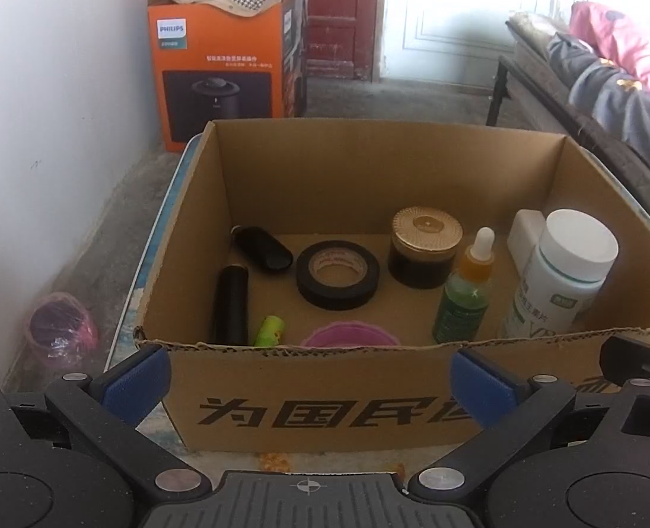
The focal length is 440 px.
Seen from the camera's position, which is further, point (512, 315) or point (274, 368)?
point (512, 315)

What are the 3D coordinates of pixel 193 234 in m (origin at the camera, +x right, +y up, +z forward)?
(-0.077, 0.017, 0.252)

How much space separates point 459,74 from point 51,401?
2136 mm

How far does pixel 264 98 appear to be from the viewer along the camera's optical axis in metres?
1.23

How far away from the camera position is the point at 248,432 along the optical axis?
0.711 ft

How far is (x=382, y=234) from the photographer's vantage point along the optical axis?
393 mm

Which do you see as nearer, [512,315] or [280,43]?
[512,315]

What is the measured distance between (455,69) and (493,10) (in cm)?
34.2

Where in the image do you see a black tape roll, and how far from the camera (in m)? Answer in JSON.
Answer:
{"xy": [338, 274], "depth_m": 0.340}

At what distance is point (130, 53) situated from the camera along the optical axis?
117.1 cm

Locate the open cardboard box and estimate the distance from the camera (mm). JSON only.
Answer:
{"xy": [327, 401], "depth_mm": 195}

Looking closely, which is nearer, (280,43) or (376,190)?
(376,190)

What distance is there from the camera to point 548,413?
0.08 metres

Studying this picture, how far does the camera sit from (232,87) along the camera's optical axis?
1218mm

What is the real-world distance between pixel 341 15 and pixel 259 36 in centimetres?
82.2

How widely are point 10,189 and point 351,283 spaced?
790 millimetres

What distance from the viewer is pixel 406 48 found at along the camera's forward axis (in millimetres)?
1824

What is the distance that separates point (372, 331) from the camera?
0.28 metres

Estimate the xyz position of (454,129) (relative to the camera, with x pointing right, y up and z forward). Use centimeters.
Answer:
(10.2, 10.5, 32.9)
